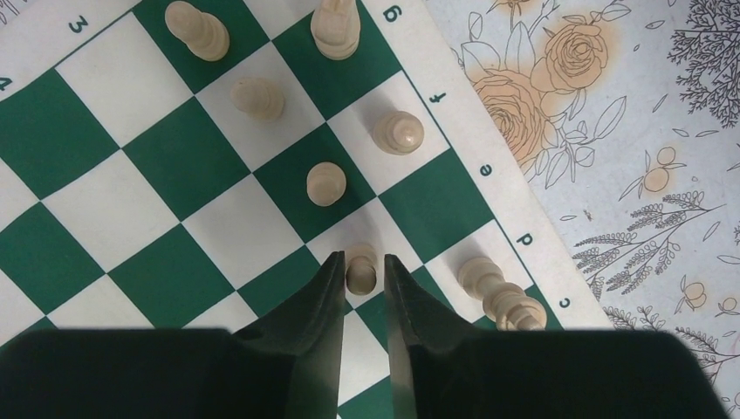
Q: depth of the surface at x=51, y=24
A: ~139 mm
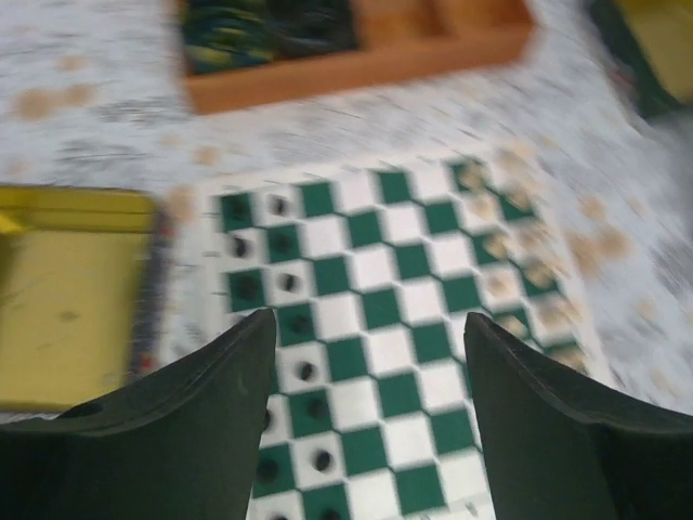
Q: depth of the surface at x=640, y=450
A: ~51 mm
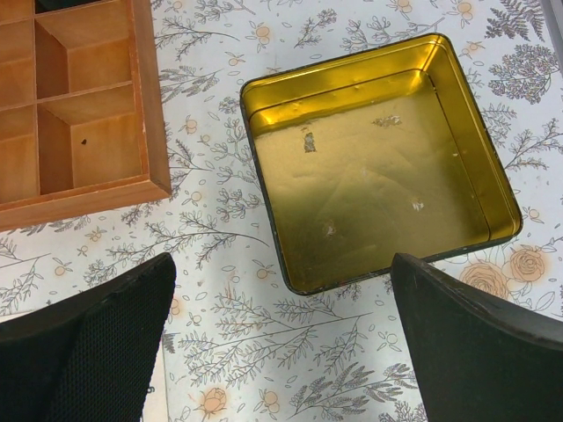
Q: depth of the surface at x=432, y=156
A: ~324 mm
